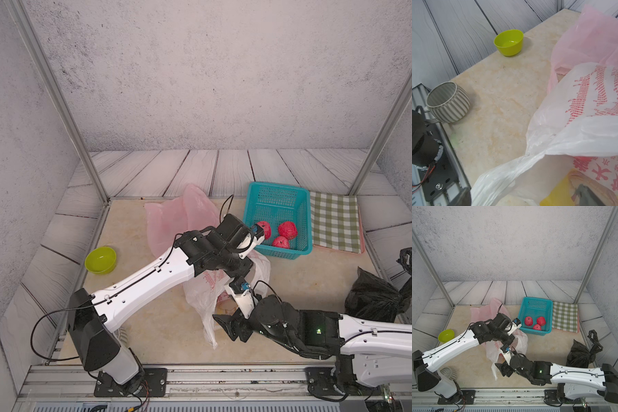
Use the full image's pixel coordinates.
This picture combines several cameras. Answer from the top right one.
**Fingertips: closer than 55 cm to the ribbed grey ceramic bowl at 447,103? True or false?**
True.

